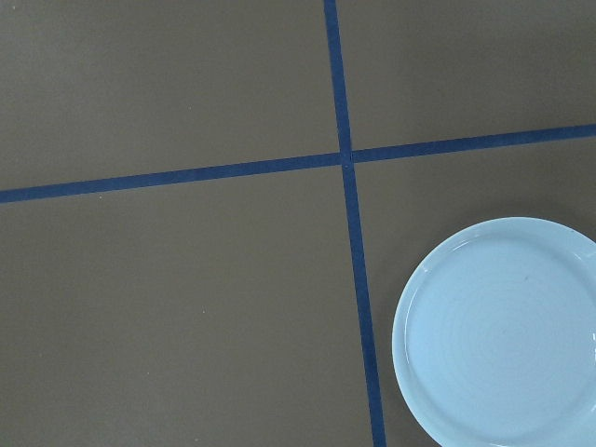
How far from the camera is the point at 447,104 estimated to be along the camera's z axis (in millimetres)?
350

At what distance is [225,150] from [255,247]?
0.268 ft

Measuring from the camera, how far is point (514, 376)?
0.340 metres

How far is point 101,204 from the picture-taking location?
0.355 m

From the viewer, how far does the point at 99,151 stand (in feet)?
1.168

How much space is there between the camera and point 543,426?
1.104 ft

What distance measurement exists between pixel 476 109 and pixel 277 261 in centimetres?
20.0

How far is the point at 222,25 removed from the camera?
0.356 meters

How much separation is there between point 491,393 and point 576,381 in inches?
2.63

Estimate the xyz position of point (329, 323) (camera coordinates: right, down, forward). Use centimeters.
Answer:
(2.5, 7.3, 34.8)

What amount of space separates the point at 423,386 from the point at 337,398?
0.220ft

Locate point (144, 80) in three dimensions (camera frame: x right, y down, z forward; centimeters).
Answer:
(-12.4, -12.3, 35.7)

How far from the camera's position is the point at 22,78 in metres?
0.359

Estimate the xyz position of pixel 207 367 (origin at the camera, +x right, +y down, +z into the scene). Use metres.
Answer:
(-0.072, 0.108, 0.349)

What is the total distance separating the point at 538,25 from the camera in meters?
0.350

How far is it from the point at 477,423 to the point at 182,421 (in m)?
0.230

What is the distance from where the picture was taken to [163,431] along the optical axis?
1.143ft

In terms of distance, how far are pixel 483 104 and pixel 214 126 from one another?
216 millimetres
